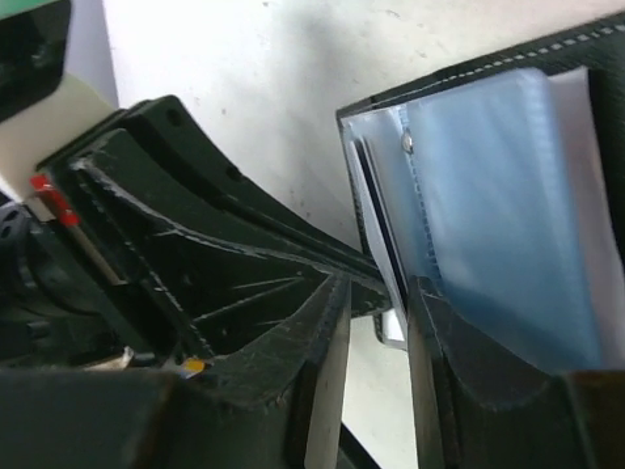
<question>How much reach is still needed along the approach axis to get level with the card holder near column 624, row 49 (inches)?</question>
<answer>0.4 inches</answer>
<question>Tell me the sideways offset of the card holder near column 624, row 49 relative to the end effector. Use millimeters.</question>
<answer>50 millimeters right</answer>
